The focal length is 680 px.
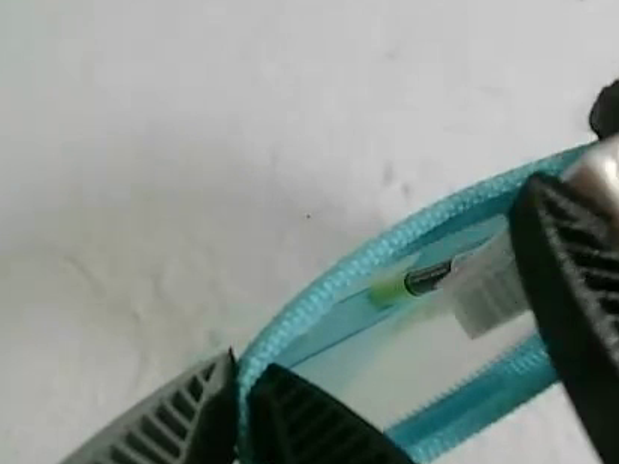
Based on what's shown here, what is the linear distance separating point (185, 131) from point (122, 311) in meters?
0.095

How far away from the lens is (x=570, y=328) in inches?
3.92

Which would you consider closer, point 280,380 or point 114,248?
point 280,380

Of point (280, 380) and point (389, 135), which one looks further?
point (389, 135)

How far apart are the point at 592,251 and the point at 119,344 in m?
0.251

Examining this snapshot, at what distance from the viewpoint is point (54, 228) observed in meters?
0.328

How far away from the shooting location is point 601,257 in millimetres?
104

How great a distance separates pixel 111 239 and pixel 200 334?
2.53 inches

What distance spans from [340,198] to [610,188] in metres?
0.215

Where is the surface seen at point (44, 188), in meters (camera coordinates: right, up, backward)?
(-0.132, 0.022, -0.333)

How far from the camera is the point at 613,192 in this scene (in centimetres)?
11.7

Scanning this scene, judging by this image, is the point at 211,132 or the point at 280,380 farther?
the point at 211,132

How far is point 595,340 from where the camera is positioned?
9.5 centimetres

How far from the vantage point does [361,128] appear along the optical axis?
33.8cm

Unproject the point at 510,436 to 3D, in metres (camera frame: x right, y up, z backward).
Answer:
(0.087, -0.089, -0.302)

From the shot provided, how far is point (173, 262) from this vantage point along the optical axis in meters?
0.323

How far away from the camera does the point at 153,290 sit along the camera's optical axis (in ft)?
1.049

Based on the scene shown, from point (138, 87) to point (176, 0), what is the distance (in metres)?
0.053

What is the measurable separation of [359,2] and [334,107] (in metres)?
0.060

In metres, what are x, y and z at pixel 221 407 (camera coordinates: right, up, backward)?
(-0.015, -0.030, -0.115)

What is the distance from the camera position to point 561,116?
33.8cm
